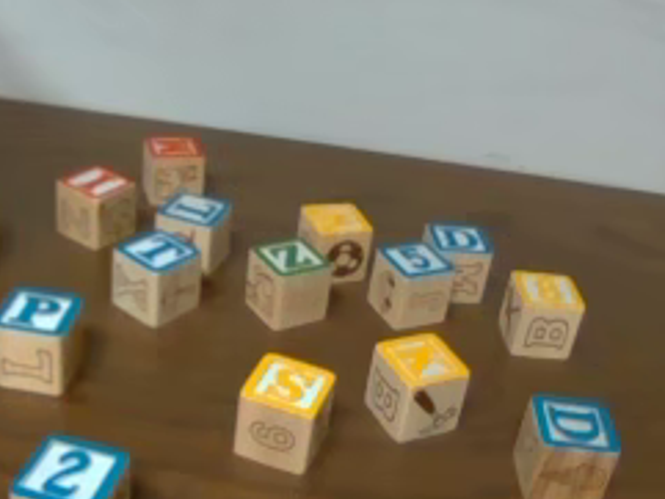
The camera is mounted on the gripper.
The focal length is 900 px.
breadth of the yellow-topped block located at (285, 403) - 35 millimeters
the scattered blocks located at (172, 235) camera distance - 421 millimeters
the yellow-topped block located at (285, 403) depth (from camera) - 333 millimeters
